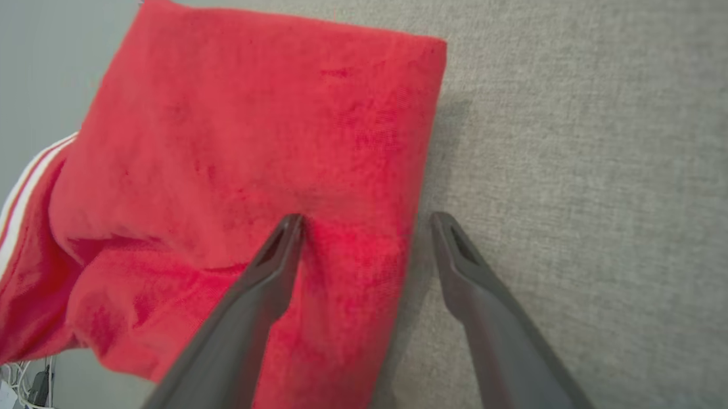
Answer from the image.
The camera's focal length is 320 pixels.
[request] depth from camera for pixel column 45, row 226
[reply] Roughly 5.6 inches from the viewpoint.
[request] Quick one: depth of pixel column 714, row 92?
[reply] Depth: 3.5 inches.
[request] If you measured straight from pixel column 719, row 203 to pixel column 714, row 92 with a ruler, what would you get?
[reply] Straight line: 1.3 inches.
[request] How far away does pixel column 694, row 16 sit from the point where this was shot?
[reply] Roughly 3.7 inches.
